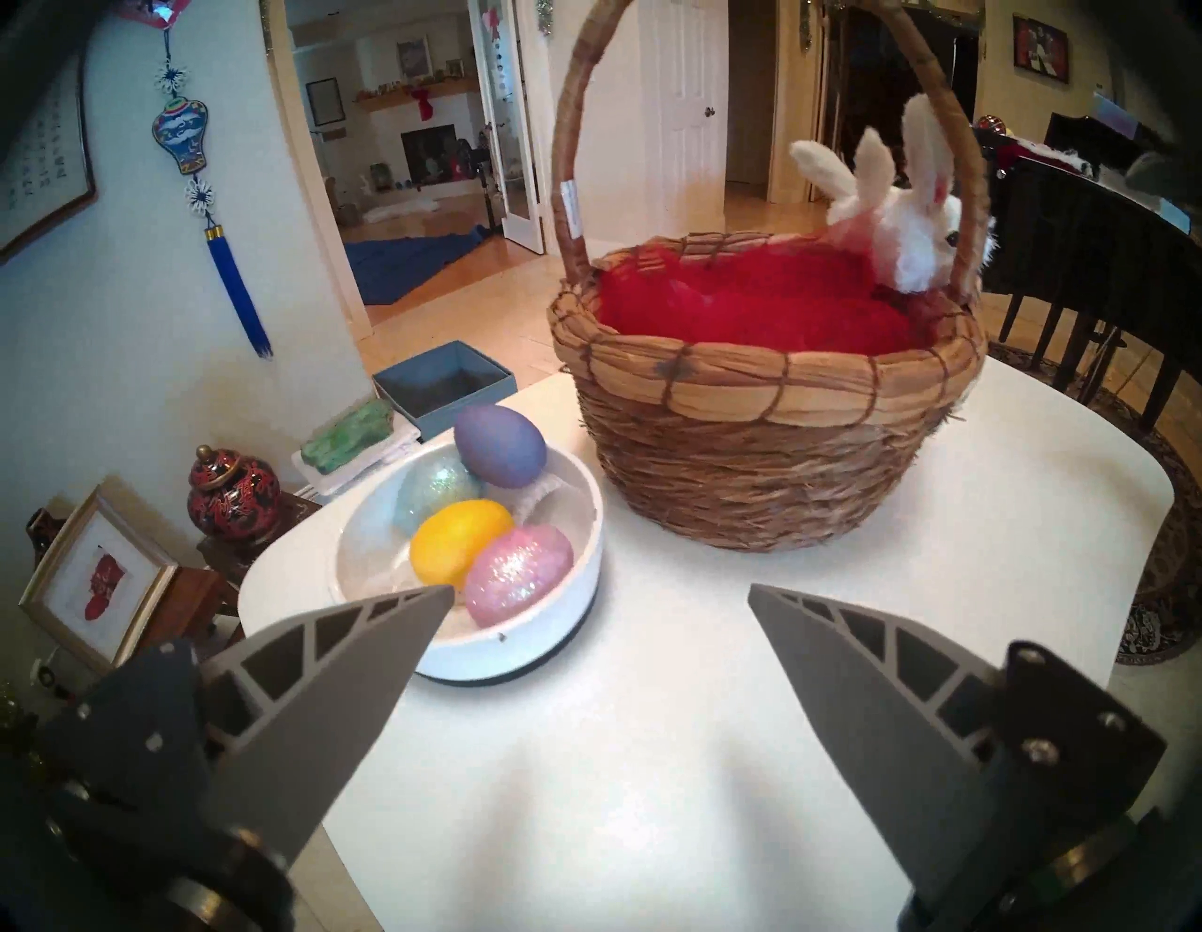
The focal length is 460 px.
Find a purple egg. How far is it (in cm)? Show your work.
Location: (499, 446)
Endpoints: (453, 431), (547, 461)
Apparent span = √((547 − 453)² + (461 − 431)²) = 99 px
Real span ≈ 5.2 cm
Depth = focal length × real span ÷ apparent span = 460 × 5.2 ÷ 99 = 24.2 cm
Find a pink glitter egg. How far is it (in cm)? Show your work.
Location: (518, 573)
Endpoints: (464, 603), (568, 538)
Apparent span = √((568 − 464)² + (603 − 538)²) = 123 px
Real span ≈ 5.4 cm
Depth = focal length × real span ÷ apparent span = 460 × 5.4 ÷ 123 = 20.2 cm
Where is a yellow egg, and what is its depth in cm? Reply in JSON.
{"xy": [457, 539], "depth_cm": 21.5}
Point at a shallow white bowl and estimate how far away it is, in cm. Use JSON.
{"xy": [522, 642], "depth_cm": 19.3}
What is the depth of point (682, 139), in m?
2.821
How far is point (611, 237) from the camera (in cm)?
311.3
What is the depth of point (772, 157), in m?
4.083
